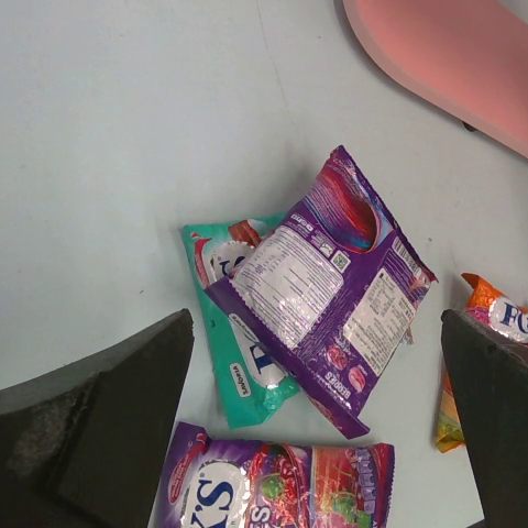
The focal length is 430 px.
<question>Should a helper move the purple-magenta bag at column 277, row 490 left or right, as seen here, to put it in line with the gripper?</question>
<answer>Right.</answer>
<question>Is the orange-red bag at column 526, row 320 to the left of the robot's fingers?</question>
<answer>Nope.</answer>
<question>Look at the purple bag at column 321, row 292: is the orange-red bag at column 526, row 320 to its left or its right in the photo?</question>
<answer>Right.</answer>
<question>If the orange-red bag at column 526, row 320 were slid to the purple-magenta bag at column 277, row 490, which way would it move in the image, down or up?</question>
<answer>Down.</answer>
